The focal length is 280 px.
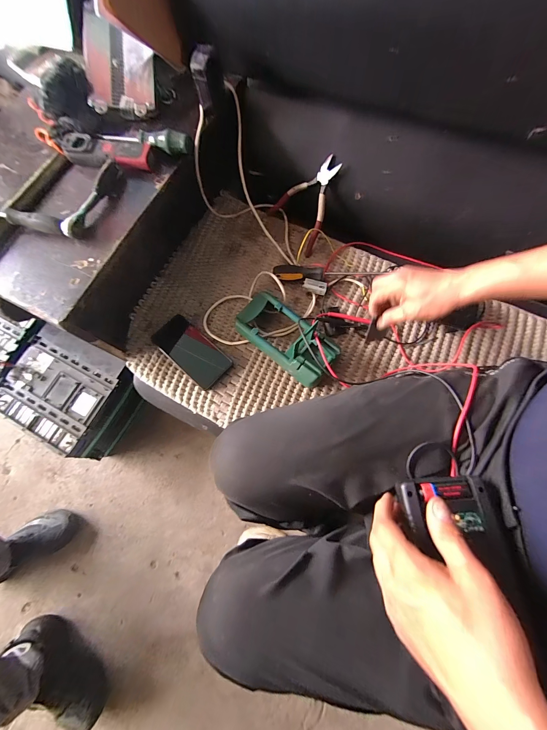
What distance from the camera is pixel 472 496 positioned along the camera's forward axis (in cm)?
28.9

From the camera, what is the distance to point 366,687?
10.40 inches

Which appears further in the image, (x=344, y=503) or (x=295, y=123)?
(x=295, y=123)

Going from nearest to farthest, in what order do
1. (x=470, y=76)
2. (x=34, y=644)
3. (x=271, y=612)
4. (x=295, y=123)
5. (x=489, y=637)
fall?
(x=489, y=637)
(x=271, y=612)
(x=470, y=76)
(x=295, y=123)
(x=34, y=644)

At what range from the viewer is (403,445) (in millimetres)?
337

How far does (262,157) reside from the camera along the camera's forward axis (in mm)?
584

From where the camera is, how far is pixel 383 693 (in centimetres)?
26.2

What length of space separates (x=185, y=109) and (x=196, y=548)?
1.043 m

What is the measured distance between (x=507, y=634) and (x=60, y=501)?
1.044 meters

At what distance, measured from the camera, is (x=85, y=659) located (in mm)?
701

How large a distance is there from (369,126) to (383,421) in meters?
0.523

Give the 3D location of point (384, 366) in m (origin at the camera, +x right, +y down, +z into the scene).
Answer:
(0.220, 0.003, 0.545)

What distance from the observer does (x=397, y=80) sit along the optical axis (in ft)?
1.372

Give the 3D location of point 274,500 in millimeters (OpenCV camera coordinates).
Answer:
(1, 170, 346)

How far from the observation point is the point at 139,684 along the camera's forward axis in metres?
0.688

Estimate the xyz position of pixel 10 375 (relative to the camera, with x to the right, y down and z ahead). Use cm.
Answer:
(-73.7, 2.9, 77.0)

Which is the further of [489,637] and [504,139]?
[504,139]

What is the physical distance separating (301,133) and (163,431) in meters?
0.845

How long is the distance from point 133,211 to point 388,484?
0.565 metres

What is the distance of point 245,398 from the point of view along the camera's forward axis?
528 millimetres

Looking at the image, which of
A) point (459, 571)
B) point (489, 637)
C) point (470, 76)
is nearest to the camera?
point (489, 637)

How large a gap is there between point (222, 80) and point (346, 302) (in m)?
0.465

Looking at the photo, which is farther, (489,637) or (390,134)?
(390,134)
